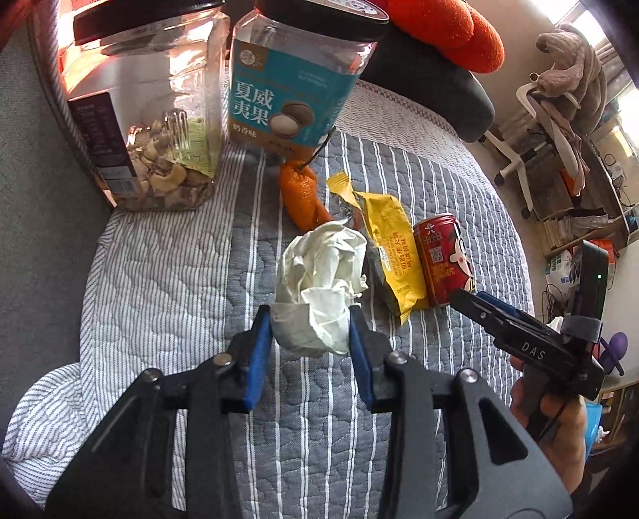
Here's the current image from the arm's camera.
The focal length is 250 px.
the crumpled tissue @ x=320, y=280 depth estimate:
115 mm
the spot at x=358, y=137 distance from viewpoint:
267 mm
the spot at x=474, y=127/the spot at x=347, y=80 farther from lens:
The spot at x=474, y=127
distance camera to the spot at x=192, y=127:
170 mm
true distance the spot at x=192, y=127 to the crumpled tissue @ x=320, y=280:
164 mm
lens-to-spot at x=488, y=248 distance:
298 mm
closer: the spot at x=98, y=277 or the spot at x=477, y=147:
The spot at x=98, y=277
